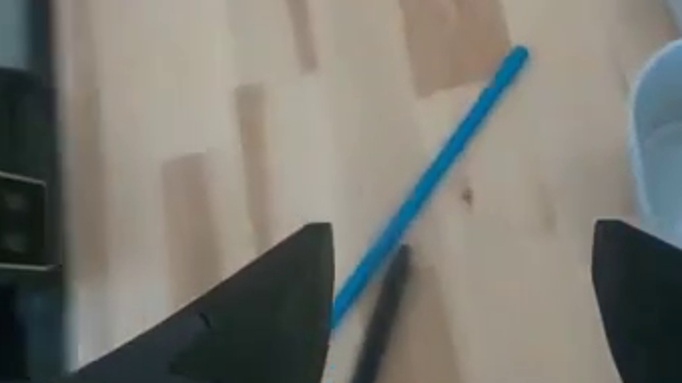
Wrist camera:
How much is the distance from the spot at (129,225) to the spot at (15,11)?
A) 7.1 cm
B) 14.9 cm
B

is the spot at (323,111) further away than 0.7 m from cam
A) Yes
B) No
B

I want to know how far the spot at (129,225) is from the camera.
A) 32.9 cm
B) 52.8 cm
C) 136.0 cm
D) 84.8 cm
A

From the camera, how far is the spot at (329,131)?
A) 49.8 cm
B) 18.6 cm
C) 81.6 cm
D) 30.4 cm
D

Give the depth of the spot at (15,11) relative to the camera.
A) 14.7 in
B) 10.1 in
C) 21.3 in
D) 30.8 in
A

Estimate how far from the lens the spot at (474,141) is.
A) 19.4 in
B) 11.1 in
B

